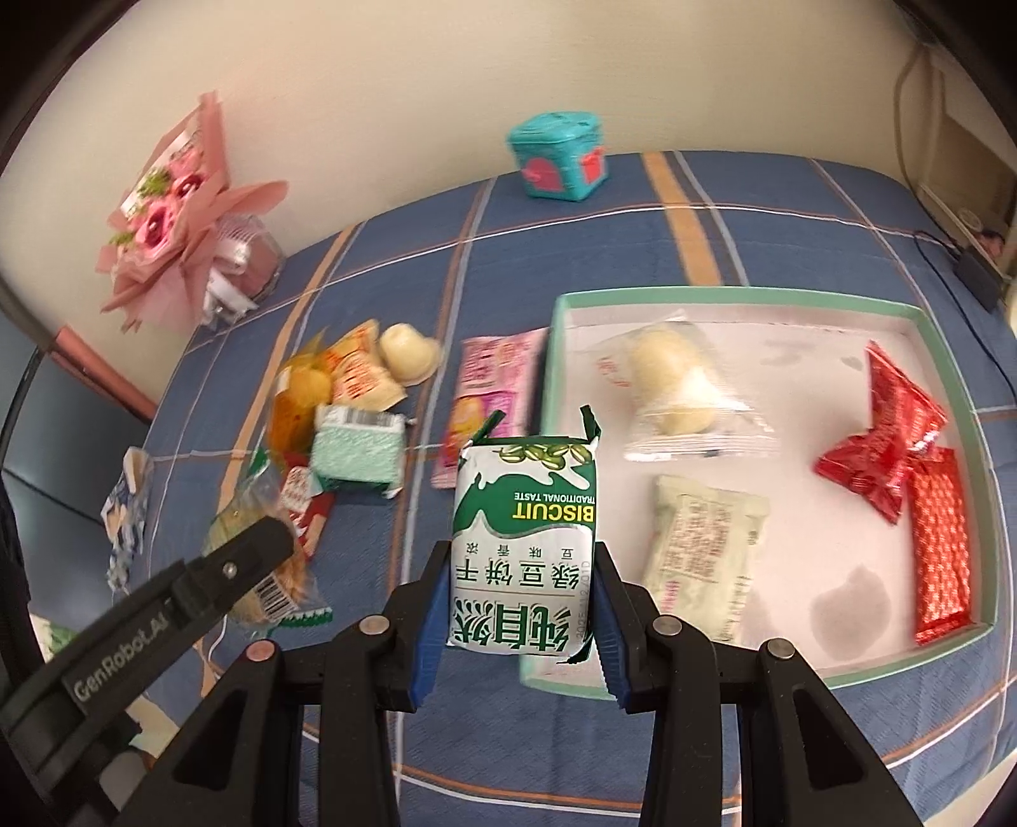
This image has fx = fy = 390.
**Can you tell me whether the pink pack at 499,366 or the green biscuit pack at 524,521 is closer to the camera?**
The green biscuit pack.

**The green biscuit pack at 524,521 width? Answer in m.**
0.038 meters.

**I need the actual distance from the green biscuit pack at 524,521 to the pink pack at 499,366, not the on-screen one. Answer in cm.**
14.3 centimeters.

